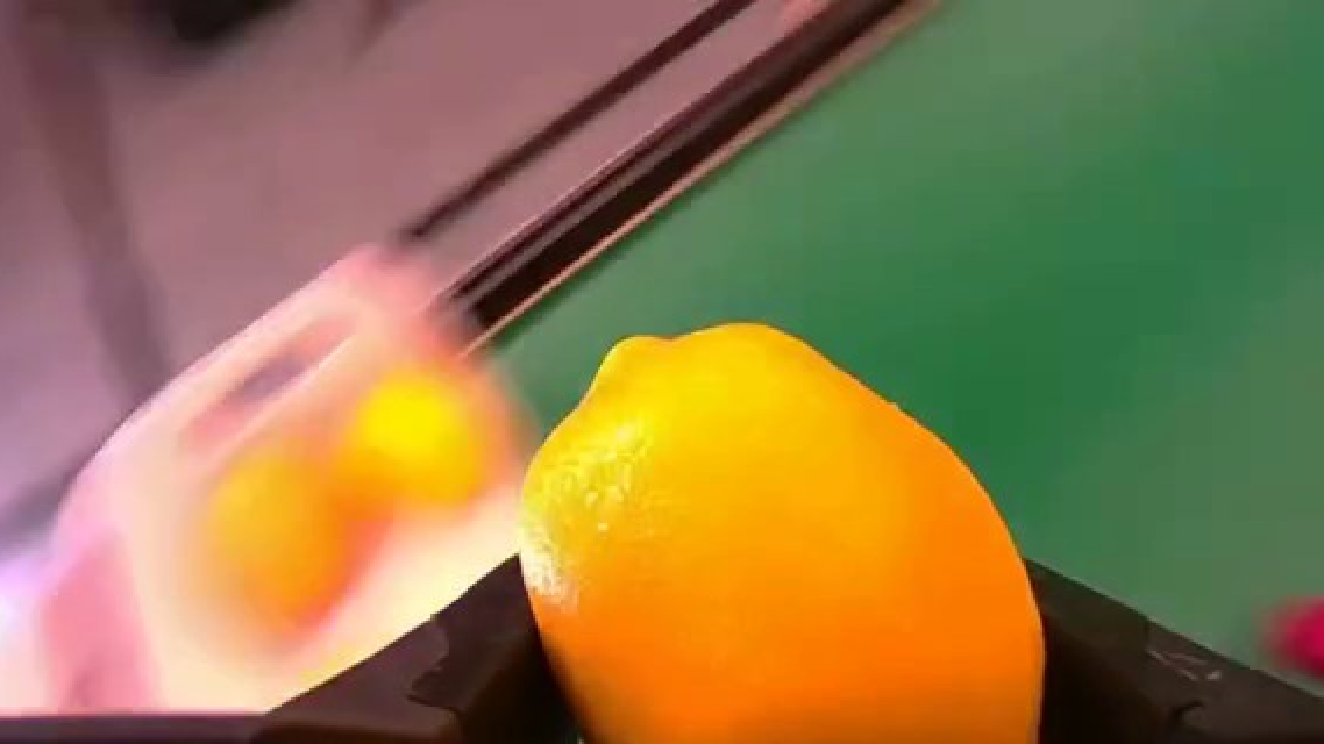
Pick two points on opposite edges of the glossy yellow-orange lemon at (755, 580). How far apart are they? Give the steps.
True size ≈ 5.0 cm
Edges: (527, 580), (1029, 580)
Size in pixels = 1029 - 527 = 502 px
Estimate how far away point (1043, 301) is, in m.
0.290
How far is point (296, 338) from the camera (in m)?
0.301
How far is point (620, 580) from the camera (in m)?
0.071
